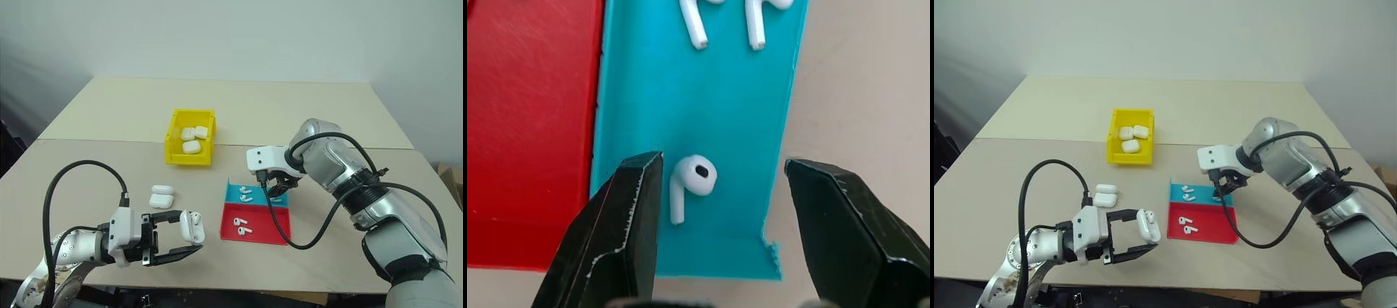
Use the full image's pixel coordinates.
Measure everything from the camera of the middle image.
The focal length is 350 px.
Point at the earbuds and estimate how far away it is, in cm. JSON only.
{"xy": [688, 183], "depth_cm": 14.1}
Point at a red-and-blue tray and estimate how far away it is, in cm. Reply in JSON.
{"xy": [697, 119], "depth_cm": 14.2}
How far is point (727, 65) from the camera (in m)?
0.139
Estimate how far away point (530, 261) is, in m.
0.118
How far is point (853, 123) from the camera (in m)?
0.153
